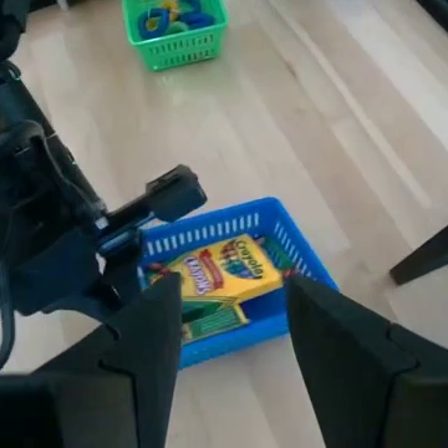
Prompt: Consider the blue basket at 259,218. Is the green basket at 173,50 to its right or its left in the image?
[A] left [B] right
Response: A

Prompt: Would the gripper's fingertips stop short of the green basket at 173,50 on a forward move of 20 inches?
[A] Yes [B] No
Response: B

Prompt: Relative to the photo, should the blue basket at 259,218 be pushed down or up so it arrives at the green basket at 173,50?
[A] up [B] down
Response: A

